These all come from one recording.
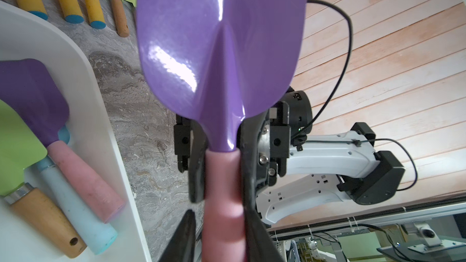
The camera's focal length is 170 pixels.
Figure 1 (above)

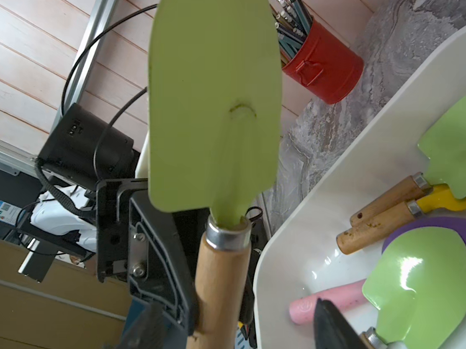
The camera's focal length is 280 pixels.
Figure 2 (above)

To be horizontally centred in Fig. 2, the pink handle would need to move left.
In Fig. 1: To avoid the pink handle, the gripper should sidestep right.
